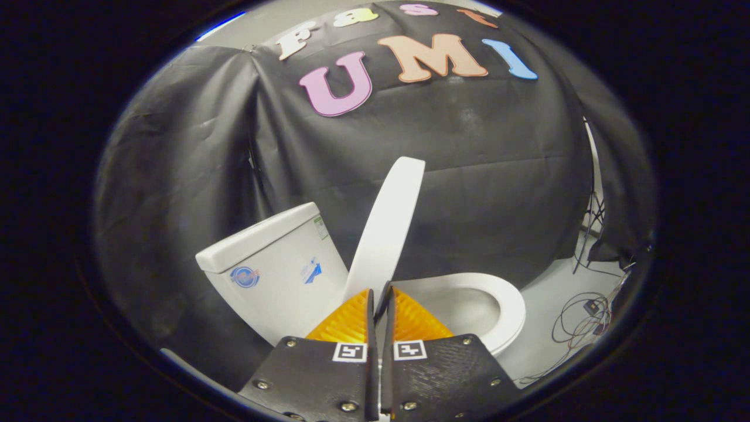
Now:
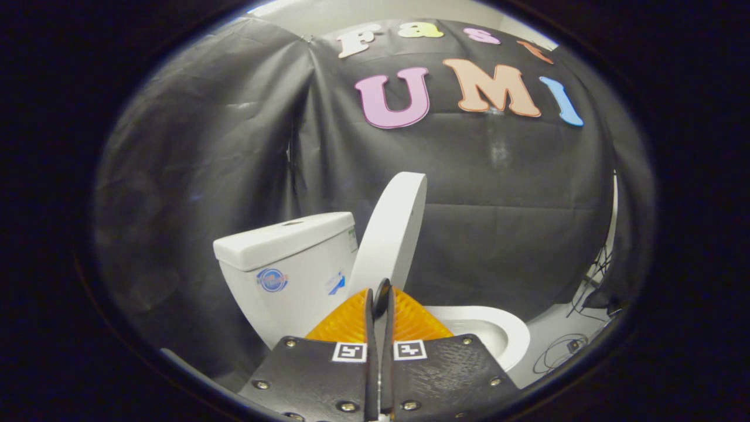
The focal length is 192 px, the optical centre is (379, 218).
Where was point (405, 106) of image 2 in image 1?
[349, 91]
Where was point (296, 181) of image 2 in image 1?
[263, 185]
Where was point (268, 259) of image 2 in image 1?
[236, 259]
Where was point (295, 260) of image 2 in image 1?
[262, 255]
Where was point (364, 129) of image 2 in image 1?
[316, 121]
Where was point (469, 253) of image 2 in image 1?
[445, 220]
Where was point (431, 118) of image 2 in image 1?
[376, 96]
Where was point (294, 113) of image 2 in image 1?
[248, 122]
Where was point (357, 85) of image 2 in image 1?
[301, 82]
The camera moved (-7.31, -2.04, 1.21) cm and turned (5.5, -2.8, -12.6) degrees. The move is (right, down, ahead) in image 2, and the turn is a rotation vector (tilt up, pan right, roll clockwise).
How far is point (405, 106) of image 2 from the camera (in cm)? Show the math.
In image 1: (349, 91)
Lens distortion: too large to triangulate
Estimated depth ≈ 65.6 cm
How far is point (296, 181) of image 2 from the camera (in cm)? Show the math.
In image 1: (263, 185)
Lens distortion: too large to triangulate
Estimated depth ≈ 72.6 cm
